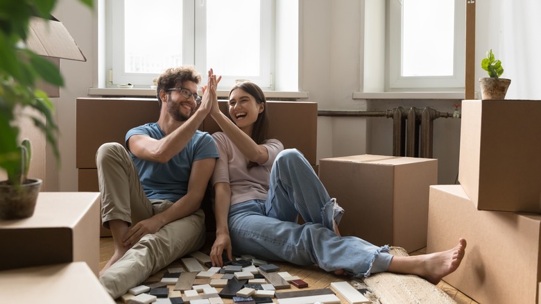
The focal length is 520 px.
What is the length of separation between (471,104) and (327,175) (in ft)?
3.09

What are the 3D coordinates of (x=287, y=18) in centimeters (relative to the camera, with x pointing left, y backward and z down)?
(-11, -339, -86)

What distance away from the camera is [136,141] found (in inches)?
87.7

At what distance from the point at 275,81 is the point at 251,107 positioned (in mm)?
1207

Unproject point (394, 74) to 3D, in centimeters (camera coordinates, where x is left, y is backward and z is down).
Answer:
(-82, -348, -51)

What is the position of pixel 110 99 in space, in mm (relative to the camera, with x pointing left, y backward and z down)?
(770, -2521, -252)

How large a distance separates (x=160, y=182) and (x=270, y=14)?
1682mm

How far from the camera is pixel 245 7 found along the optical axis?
137 inches

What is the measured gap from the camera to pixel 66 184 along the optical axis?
117 inches

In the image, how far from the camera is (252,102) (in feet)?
7.97

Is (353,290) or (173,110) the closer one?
(353,290)

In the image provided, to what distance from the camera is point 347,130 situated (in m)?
3.33

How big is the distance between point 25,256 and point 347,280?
1.17 meters

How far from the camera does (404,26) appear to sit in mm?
3430

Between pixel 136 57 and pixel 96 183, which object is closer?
pixel 96 183

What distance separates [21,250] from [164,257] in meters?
0.92

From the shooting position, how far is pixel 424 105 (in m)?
3.24

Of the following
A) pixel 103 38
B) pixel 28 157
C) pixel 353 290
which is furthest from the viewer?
pixel 103 38

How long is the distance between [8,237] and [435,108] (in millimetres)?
2682

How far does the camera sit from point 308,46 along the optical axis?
3312 millimetres

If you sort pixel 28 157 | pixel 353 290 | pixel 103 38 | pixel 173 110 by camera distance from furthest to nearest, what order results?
pixel 103 38 > pixel 173 110 > pixel 353 290 > pixel 28 157

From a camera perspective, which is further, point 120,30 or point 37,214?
point 120,30

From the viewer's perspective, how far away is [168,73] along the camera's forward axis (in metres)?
2.35
